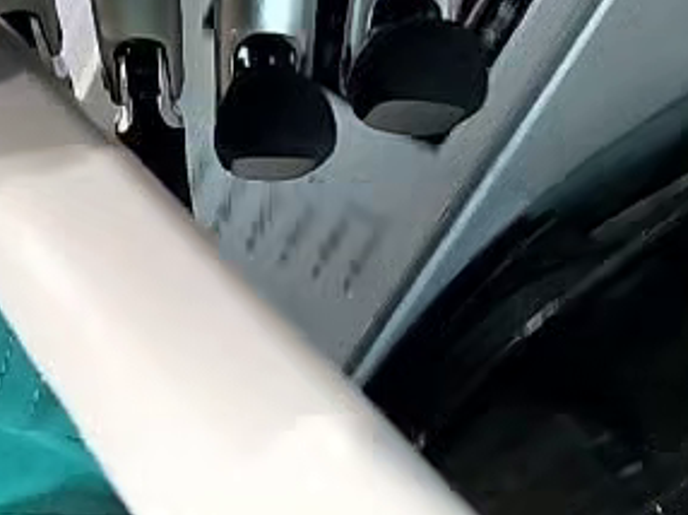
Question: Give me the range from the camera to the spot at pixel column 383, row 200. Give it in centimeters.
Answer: 28.1 centimeters

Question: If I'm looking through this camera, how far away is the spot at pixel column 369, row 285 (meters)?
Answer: 0.296 meters

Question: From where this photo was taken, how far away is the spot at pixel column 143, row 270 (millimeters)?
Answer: 83 millimeters

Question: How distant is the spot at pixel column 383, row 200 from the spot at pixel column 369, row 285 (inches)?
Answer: 1.4 inches

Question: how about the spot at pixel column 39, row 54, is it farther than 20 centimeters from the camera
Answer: Nope

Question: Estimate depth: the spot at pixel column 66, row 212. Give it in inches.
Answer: 3.3 inches

